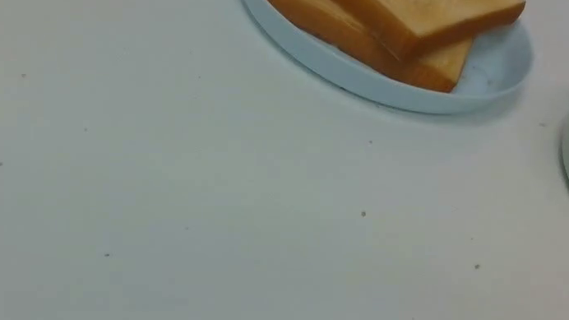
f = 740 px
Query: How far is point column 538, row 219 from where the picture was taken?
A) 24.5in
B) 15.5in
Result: B
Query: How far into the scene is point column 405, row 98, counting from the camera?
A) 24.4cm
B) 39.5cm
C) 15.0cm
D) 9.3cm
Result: B
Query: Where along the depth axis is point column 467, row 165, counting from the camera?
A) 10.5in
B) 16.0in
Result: B
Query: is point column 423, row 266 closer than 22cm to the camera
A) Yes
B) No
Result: B
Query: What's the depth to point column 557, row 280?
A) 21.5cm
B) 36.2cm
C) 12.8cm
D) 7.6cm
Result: B
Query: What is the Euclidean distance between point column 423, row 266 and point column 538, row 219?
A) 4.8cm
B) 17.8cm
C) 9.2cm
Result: C
